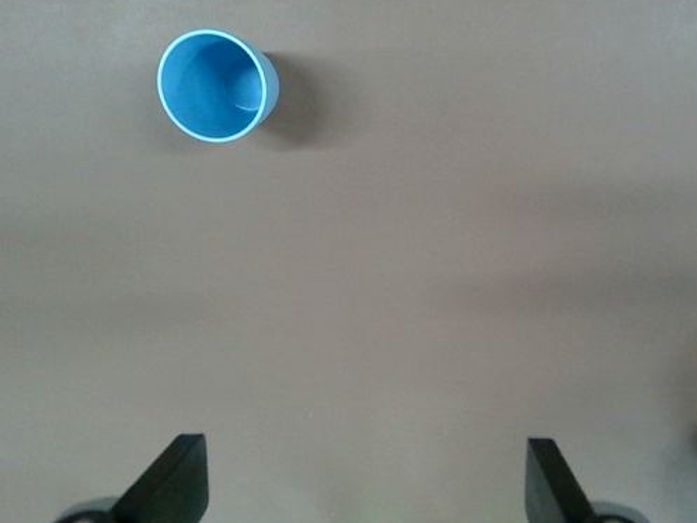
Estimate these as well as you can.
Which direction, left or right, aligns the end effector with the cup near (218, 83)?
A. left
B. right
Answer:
A
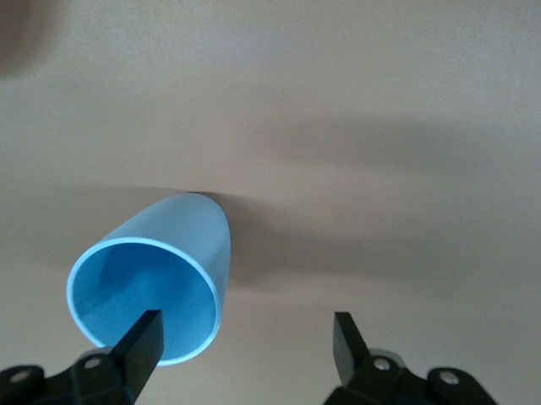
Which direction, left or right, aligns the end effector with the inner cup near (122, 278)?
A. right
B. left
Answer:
B
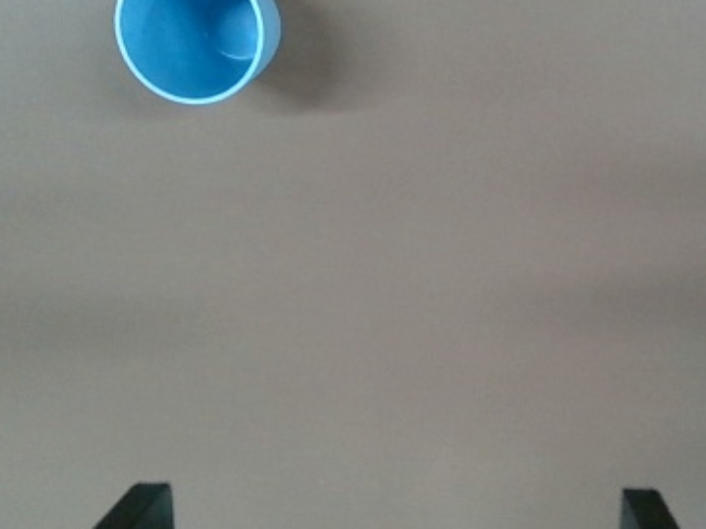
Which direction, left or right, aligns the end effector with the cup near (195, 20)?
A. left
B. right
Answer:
A
